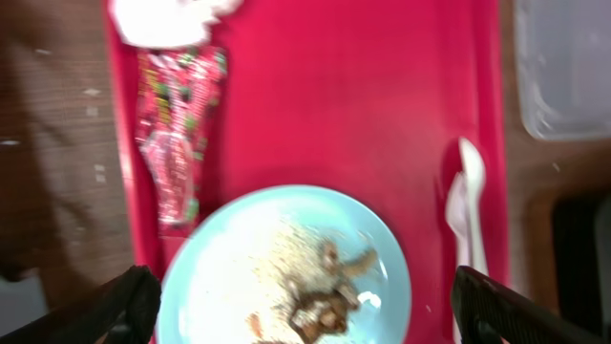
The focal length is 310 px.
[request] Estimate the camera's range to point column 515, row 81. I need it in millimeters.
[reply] 287 millimeters
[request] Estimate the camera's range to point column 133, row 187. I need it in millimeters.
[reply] 201 millimeters
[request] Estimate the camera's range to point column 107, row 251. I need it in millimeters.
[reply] 211 millimeters
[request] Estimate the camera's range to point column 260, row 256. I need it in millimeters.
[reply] 229 millimeters
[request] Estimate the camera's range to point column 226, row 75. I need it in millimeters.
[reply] 224 millimeters
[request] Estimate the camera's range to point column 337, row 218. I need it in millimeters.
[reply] 242 millimeters
